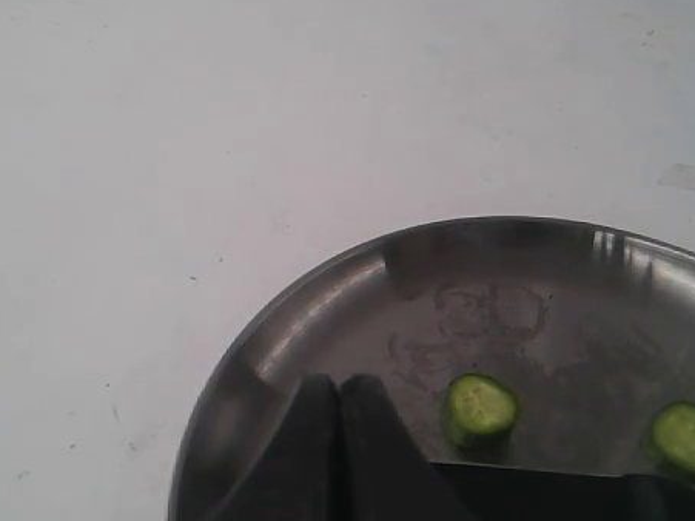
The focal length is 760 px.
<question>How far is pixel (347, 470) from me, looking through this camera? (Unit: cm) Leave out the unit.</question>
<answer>9.0</answer>
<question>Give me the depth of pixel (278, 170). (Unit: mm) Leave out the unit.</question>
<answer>370</answer>
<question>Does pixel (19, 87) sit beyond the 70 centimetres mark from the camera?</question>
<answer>no</answer>
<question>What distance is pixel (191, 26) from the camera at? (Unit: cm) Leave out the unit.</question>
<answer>48.1</answer>
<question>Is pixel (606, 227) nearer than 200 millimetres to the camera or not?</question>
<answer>no</answer>
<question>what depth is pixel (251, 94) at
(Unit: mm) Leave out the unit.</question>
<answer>423</answer>
